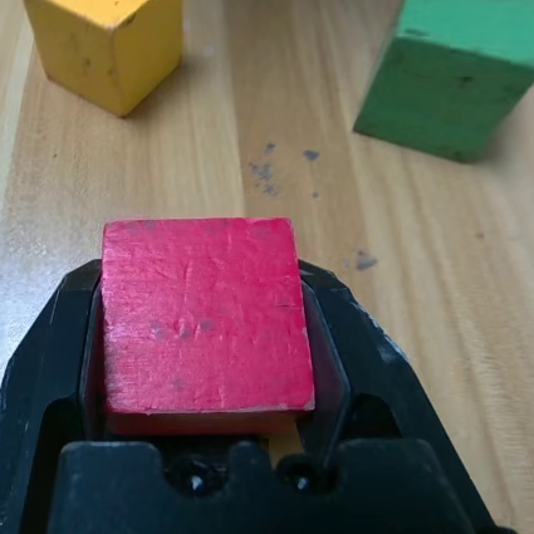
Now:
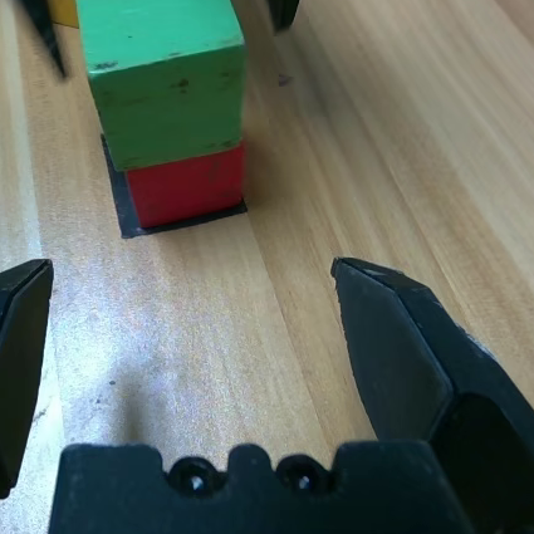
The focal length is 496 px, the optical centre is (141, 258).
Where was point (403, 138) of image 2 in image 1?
[525, 400]
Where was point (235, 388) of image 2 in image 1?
out of view
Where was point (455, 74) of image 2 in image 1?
out of view
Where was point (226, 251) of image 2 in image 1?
hidden
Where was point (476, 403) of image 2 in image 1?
on the gripper
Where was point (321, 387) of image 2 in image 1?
out of view
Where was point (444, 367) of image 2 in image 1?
on the gripper
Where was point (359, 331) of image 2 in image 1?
on the gripper
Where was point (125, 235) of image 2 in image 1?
hidden
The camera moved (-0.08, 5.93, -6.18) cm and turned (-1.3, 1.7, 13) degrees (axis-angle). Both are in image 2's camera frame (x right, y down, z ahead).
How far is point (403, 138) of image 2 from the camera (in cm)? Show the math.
In image 1: (525, 400)
Lens distortion: small
Corrected for the turn = (525, 400) rotated by (1.3, -1.7, -13) degrees = (521, 299)
Shift in y = 299 - 138 = 161 px
Pixels from centre = 299 - 258 = 41 px
Depth = (focal length × move down - pixels from centre × move ahead) / shift = (496 × 5.93 - 41 × (-6.18)) / 161 = (2941.28 - (-253.38)) / 161 = 3194.66 / 161 = 19.8 cm
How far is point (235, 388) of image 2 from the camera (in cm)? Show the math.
In image 1: out of view, so can't triangulate
Depth ≈ 15.9 cm
